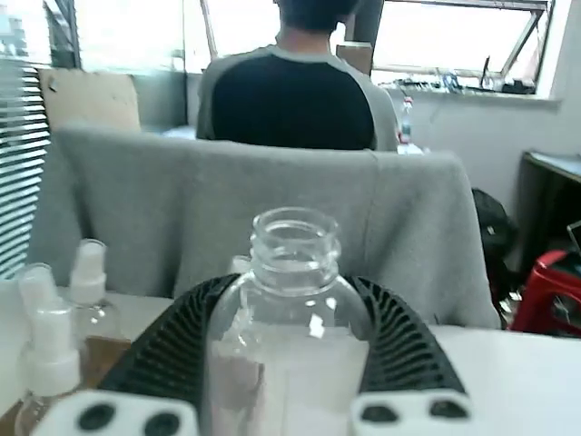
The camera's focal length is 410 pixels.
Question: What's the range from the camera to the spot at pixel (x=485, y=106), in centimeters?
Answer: Approx. 226.0 cm.

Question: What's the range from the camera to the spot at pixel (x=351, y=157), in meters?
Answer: Approx. 0.430 m.

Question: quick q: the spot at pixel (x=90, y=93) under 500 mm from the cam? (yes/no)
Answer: No.

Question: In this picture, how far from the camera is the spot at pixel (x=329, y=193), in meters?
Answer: Approx. 0.425 m.

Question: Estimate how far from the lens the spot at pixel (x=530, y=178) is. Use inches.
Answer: Approx. 92.4 in.

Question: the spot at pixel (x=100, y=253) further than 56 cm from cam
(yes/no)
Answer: No.

